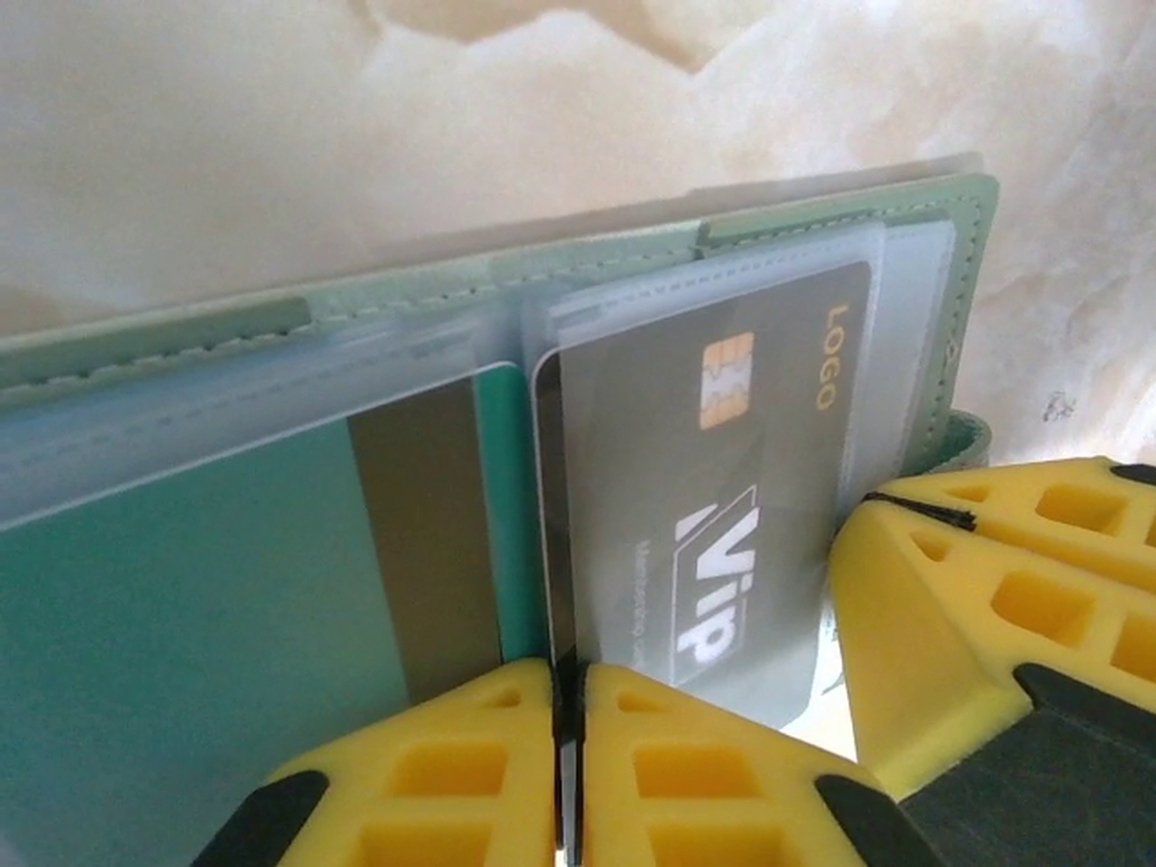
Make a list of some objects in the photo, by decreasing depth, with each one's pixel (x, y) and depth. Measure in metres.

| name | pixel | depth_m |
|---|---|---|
| gray vip card | [690, 472] | 0.089 |
| teal card | [168, 643] | 0.062 |

